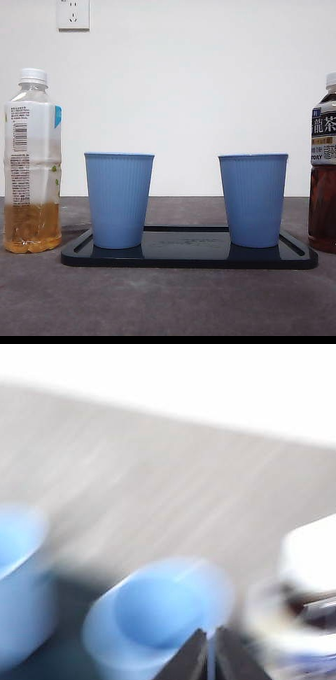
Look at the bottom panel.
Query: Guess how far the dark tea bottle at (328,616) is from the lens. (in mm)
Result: 189 millimetres
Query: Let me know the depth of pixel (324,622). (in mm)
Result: 189 millimetres
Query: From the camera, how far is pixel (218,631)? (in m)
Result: 0.114 metres
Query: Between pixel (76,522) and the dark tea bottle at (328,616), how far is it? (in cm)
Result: 43.1 centimetres
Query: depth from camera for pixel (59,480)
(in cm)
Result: 66.2 centimetres
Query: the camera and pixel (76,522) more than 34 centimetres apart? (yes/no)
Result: yes
